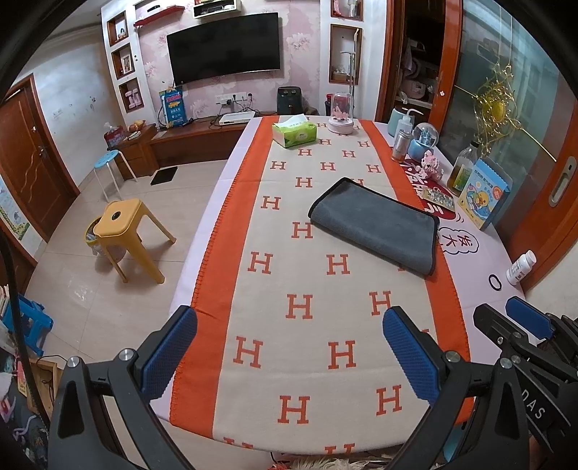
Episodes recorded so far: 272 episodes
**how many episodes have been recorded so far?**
272 episodes have been recorded so far.

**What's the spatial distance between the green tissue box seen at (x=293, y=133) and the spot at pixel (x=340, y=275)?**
52.1 cm

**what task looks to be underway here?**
Unclear, no task obviously underway

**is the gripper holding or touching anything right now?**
No, the grippers look empty and aren't touching any object.

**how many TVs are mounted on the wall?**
One

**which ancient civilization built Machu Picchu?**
The Inca built Machu Picchu in the 15th century.

